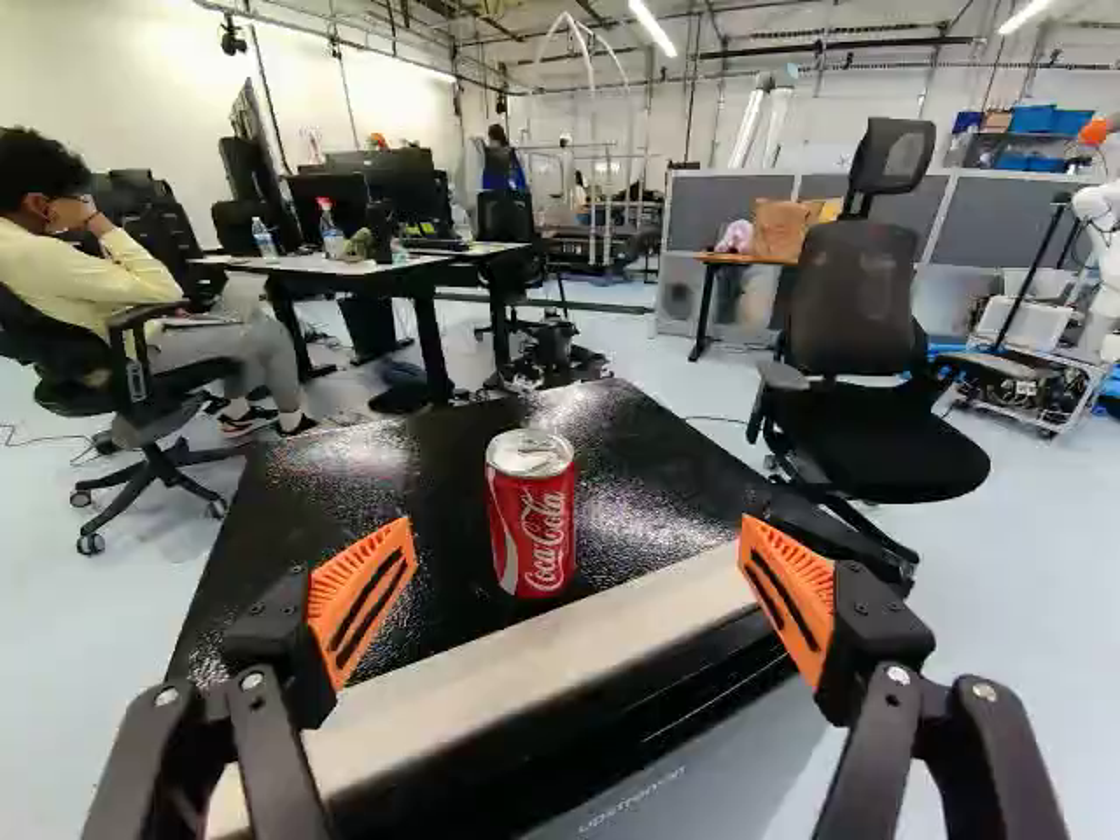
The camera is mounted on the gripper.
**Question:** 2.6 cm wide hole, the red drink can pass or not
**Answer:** no

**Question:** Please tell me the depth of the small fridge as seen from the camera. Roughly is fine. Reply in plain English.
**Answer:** Its depth is about 37 cm.

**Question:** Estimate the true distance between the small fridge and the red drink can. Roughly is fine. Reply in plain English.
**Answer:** approx 21 cm

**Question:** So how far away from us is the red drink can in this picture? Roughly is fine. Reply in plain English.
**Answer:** That's 26 cm.

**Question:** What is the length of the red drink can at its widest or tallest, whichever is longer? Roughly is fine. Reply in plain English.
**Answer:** It measures roughly 12 cm.

